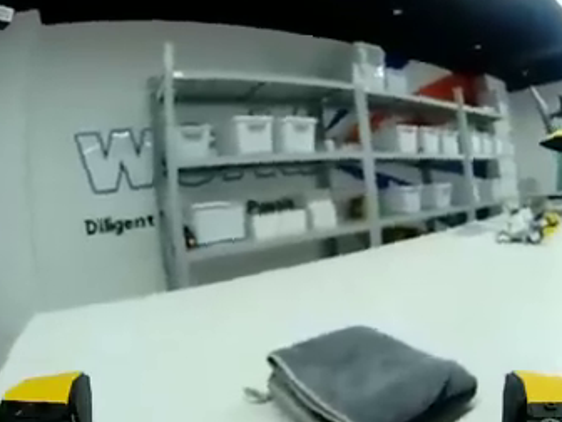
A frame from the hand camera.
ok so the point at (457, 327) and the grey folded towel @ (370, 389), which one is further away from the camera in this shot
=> point at (457, 327)
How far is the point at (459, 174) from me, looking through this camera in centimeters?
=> 410
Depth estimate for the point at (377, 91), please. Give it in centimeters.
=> 289
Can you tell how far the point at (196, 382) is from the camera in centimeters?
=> 43
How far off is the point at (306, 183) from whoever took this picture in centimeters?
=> 323
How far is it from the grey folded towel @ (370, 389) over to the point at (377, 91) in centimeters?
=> 296
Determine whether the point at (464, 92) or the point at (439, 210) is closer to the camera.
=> point at (439, 210)
